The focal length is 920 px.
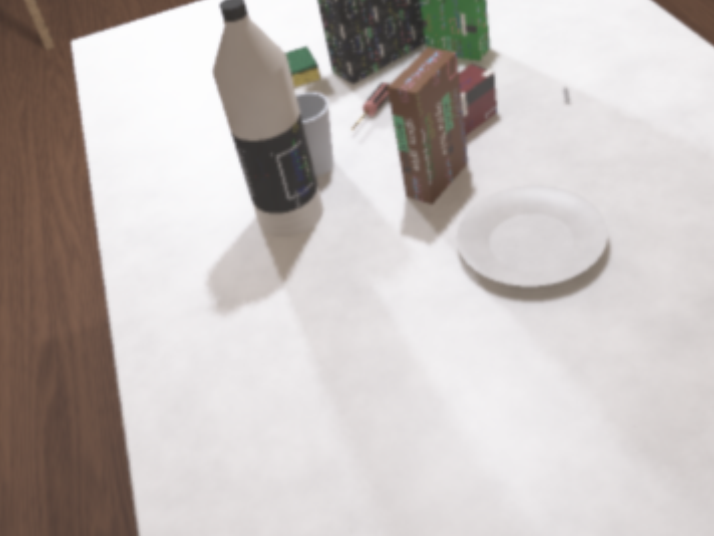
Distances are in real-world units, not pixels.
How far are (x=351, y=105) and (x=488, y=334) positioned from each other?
0.496m

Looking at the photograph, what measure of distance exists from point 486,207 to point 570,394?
11.14 inches

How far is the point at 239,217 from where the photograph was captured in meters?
1.212

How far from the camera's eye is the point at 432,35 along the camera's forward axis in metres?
1.394

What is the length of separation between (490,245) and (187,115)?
570 millimetres

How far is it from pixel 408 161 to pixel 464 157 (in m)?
0.099

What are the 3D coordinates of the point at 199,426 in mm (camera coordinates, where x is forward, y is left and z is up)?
(975, 166, -167)

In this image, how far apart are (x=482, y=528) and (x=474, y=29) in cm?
77.4

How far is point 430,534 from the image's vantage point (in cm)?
84.7

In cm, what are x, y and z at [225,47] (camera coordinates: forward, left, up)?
(100.3, 14.6, 24.5)

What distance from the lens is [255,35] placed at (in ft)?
3.285

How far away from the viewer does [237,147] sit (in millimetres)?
1089

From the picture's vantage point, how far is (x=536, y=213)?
111.8 centimetres

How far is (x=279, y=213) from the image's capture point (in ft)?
3.744

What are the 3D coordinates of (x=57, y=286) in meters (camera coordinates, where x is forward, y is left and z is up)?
(2.523, 0.832, -0.051)

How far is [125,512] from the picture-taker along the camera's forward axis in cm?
196.3

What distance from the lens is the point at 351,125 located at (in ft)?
4.332
